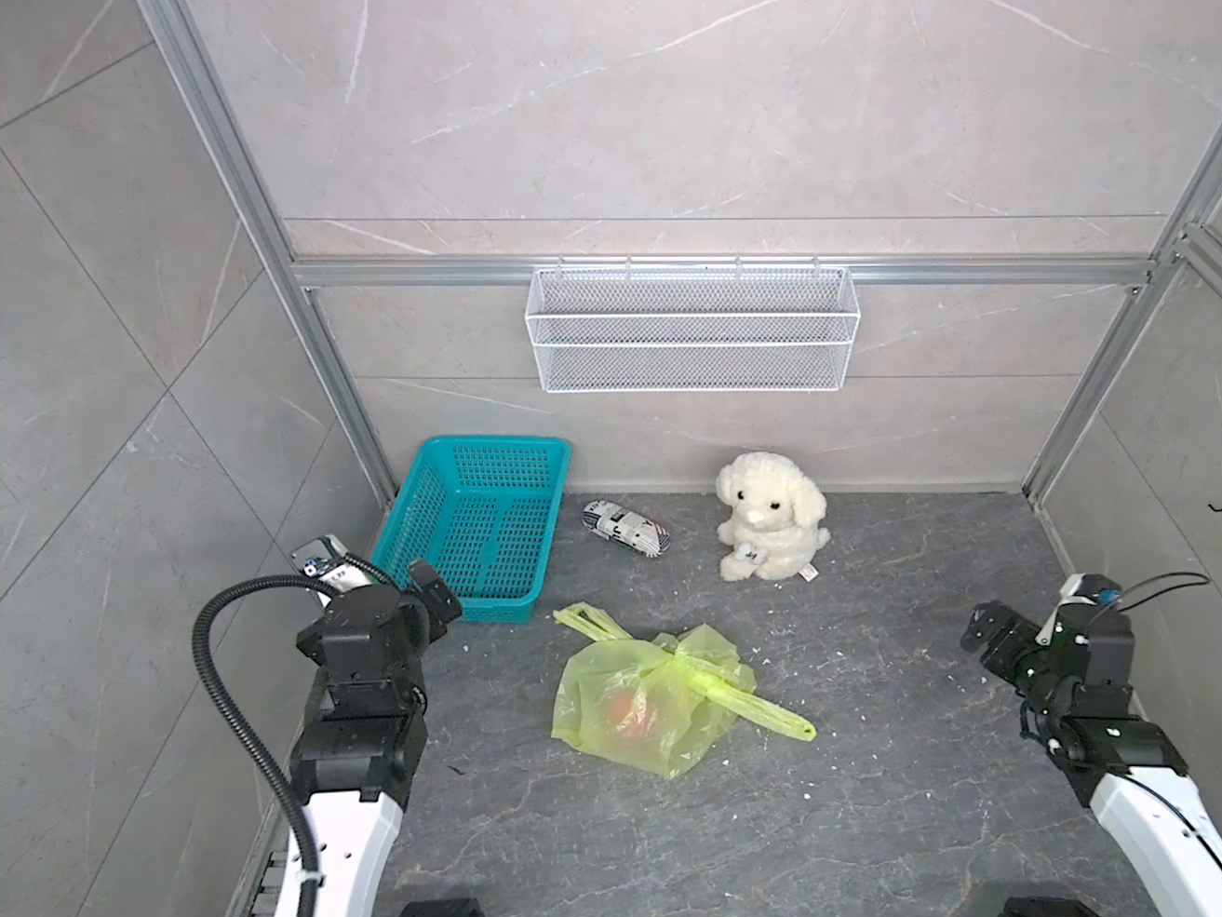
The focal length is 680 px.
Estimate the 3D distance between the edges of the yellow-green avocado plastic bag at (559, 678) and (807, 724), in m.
0.324
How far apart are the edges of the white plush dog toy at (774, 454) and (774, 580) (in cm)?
22.3
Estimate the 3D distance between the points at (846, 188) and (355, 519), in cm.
91.6
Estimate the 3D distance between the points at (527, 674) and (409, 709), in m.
0.463
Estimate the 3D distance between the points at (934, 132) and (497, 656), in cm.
90.2
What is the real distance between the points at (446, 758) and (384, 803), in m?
0.459
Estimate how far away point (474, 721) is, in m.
0.956
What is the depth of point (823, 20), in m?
0.727
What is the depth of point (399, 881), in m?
0.821
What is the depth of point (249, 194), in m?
0.839
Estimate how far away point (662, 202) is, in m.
0.876
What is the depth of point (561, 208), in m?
0.885
